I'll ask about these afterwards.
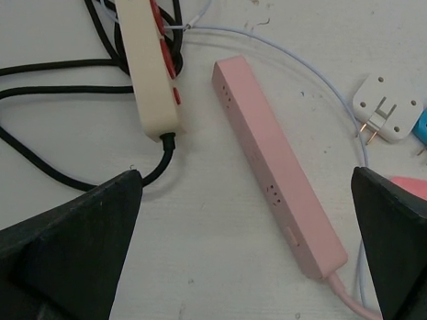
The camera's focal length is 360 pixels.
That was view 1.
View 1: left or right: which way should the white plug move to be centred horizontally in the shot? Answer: left
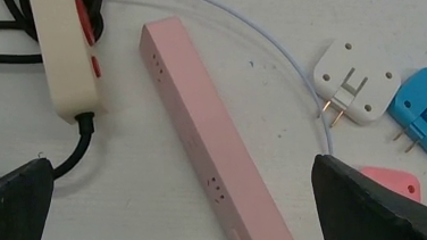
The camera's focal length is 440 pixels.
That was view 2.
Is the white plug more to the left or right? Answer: right
